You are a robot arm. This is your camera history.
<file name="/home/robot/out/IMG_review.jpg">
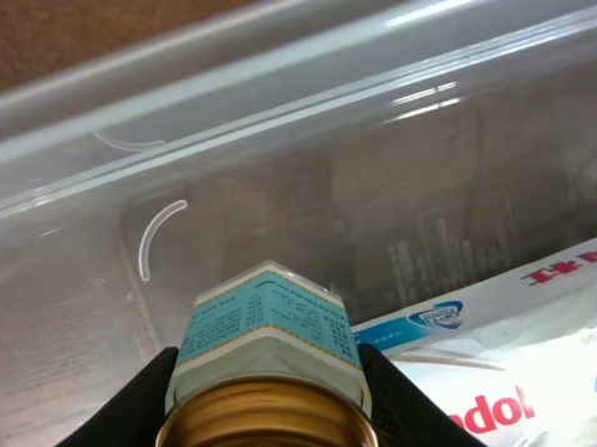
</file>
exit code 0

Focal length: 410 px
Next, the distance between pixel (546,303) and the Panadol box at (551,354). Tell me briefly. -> Roughly 1.5 cm.
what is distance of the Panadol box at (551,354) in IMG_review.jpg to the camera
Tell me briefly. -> About 11.6 cm from the camera.
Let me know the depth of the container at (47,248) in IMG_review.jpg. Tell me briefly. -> Somewhere near 13.6 cm.
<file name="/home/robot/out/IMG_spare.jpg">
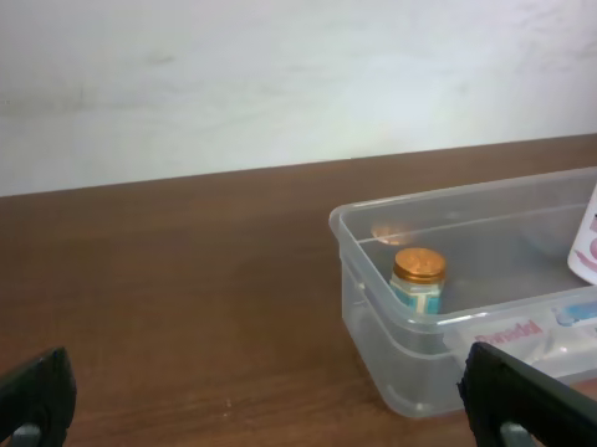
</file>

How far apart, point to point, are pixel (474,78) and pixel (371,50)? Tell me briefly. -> approx 17.5 cm
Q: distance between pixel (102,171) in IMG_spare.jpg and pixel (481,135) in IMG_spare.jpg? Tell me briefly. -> I get 60.1 cm.
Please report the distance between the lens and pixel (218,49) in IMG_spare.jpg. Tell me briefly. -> Looks like 52.8 cm.
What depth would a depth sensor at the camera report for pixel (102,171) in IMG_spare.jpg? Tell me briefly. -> Looks like 57.5 cm.
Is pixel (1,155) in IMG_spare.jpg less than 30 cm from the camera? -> no
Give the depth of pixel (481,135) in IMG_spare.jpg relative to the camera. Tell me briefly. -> Depth: 68.0 cm.
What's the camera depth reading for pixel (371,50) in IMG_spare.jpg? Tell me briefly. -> I'd say 57.2 cm.
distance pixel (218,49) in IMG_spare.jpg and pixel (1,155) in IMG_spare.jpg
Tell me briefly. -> They're about 33.6 cm apart.
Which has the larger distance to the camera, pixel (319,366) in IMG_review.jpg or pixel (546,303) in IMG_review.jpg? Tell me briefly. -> Pixel (546,303) in IMG_review.jpg lies farther out.
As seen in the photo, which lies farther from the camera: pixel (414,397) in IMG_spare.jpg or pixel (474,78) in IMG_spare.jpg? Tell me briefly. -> Pixel (474,78) in IMG_spare.jpg is deeper.
